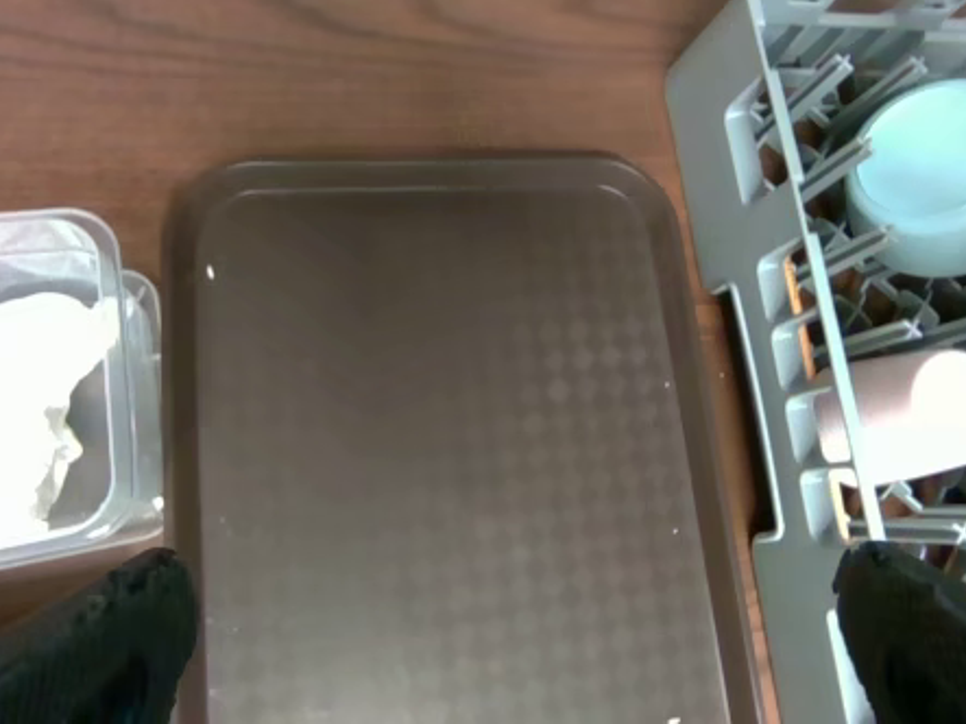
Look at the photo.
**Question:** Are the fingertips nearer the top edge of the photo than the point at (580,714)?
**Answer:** Yes.

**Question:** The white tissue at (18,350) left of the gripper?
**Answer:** yes

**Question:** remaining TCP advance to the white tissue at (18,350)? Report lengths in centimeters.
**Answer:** About 21.9 cm along the axis.

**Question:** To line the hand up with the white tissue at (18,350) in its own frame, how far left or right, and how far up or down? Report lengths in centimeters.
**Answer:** It's 23.0 cm left and 7.9 cm down.

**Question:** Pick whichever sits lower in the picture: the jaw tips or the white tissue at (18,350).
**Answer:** The jaw tips are lower in the picture.

